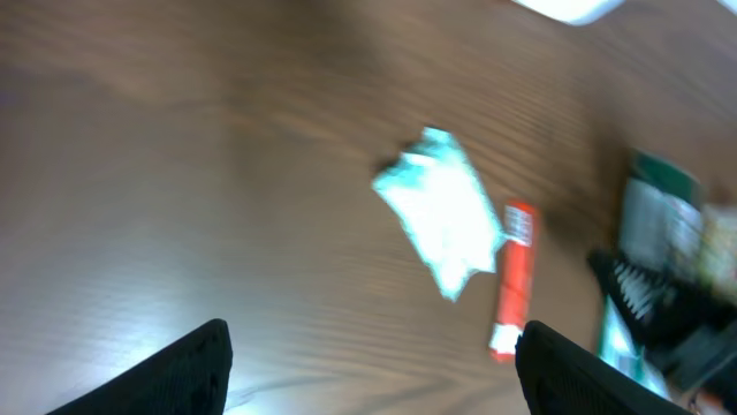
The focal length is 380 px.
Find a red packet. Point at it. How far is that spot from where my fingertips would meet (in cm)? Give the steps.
Where the fingertips would meet: at (367, 340), depth ~ 9.5 cm
Red packet: at (515, 288), depth ~ 38.2 cm
Ahead = object depth - fingertip depth = 38.2 - 9.5 = 28.7 cm
Right of the fingertips ~ 14.9 cm
Down from the fingertips ~ 4.9 cm
Total distance = sqrt(ahead**2 + right**2 + down**2) = sqrt(28.7**2 + 14.9**2 + 4.9**2) = 32.7 cm
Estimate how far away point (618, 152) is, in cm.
44.2
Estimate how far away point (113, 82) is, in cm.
24.6
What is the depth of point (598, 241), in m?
0.431
